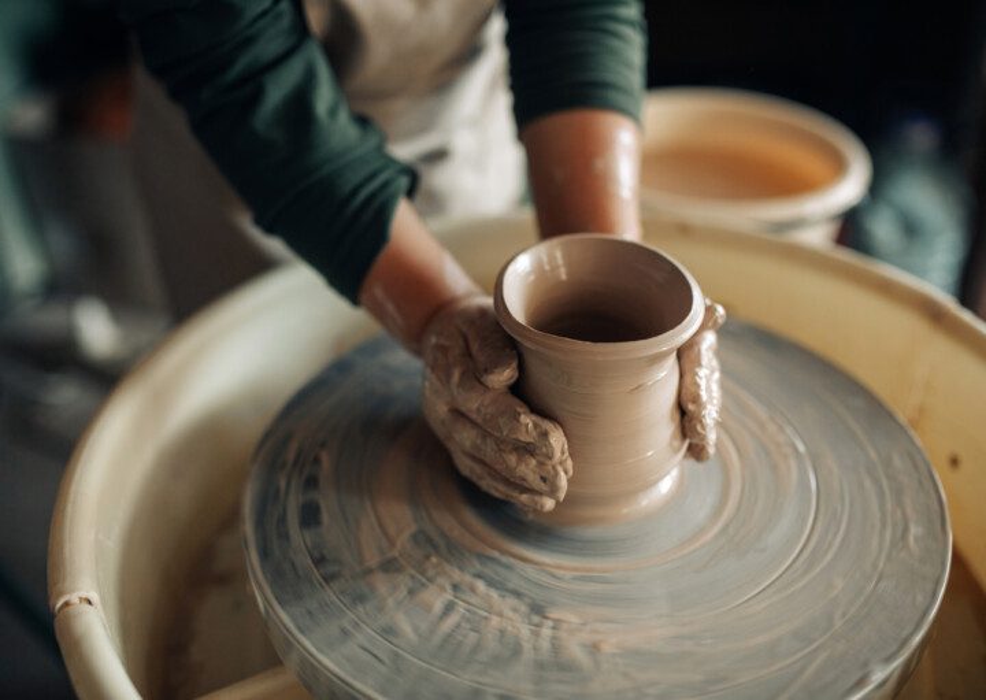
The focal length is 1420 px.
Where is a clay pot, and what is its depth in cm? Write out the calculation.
Pixel: (604, 363)
Opposite edges: (579, 234), (631, 514)
Apparent size = √((631 − 579)² + (514 − 234)²) = 285 px
Actual size ≈ 13.0 cm
Depth = focal length × actual size / apparent size = 1420 × 13.0 / 285 = 64.8 cm
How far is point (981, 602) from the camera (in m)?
0.726
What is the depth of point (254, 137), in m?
0.696
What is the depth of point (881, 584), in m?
0.644
